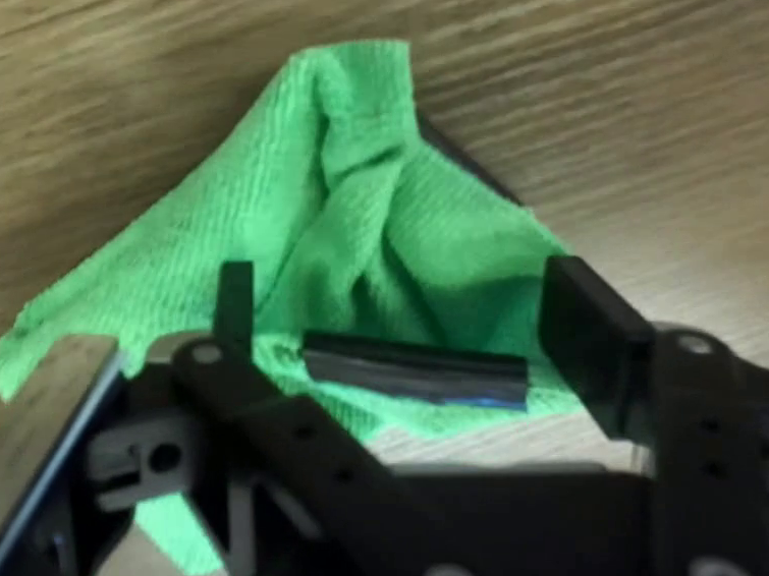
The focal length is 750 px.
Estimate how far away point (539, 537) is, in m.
0.08
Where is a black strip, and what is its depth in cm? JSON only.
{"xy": [416, 370], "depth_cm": 15.4}
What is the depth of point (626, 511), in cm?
8.8
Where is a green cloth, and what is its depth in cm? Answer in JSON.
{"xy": [211, 240], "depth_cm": 16.5}
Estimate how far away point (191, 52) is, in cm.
18.2
